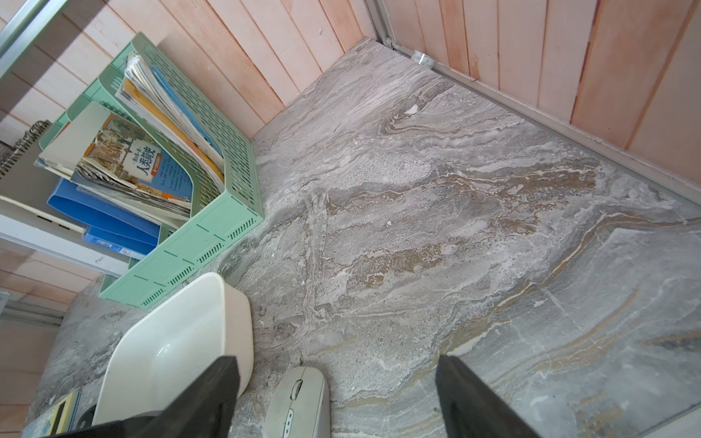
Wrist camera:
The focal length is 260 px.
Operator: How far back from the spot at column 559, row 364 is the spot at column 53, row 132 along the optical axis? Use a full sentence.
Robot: Depth-wise, the spot at column 53, row 132 exceeds the spot at column 559, row 364 by 268 millimeters.
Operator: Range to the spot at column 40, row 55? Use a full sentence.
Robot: Looking through the camera, the spot at column 40, row 55 is about 467 millimeters away.
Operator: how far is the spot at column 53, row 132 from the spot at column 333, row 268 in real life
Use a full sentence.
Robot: The real-world distance between the spot at column 333, row 268 and the spot at column 53, row 132 is approximately 608 millimeters.
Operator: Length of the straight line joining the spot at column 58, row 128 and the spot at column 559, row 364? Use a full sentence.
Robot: The real-world distance between the spot at column 58, row 128 and the spot at column 559, row 364 is approximately 835 millimeters.
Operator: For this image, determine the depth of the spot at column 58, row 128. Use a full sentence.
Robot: Relative to the camera, the spot at column 58, row 128 sits at a depth of 489 millimeters.
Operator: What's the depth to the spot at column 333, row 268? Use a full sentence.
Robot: The spot at column 333, row 268 appears at a camera distance of 357 millimeters.
